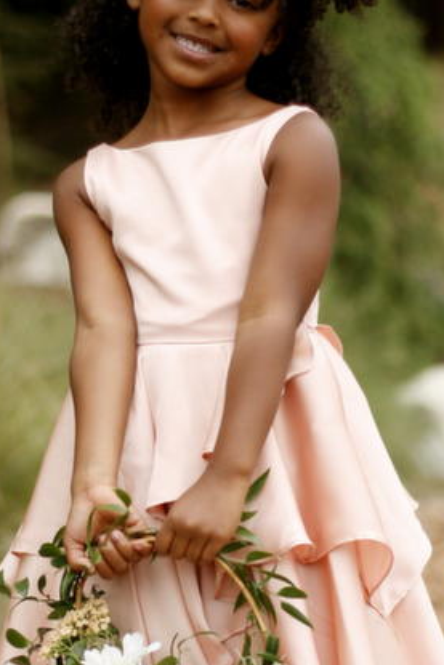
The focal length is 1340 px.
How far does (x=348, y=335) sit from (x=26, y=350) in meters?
2.29

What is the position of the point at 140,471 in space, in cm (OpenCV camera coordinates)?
(-12, 20, 194)

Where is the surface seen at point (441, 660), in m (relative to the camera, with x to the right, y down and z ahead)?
(0.33, 0.49, 1.96)

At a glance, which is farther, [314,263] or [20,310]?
[20,310]

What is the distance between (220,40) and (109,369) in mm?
515

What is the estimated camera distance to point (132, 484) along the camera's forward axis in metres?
1.95

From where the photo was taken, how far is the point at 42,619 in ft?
6.67

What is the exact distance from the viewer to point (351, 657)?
6.03 ft

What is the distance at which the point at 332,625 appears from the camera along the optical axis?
1.89 metres

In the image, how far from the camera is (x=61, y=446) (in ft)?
6.74

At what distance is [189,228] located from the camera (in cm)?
200

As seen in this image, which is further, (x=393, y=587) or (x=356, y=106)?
(x=356, y=106)

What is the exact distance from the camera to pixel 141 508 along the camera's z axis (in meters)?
1.90

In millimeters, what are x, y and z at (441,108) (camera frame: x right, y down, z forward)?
(1444, -1464, 9038)

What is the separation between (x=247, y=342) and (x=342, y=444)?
211 mm

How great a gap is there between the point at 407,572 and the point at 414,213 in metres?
6.43

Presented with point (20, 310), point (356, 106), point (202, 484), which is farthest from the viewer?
point (356, 106)

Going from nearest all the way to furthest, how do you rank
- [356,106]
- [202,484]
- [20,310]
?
[202,484], [20,310], [356,106]

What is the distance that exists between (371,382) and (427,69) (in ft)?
10.0

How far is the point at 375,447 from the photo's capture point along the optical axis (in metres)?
2.01

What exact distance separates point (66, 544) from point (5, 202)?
853cm

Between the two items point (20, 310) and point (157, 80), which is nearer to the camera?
point (157, 80)

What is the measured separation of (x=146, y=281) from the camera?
79.8 inches
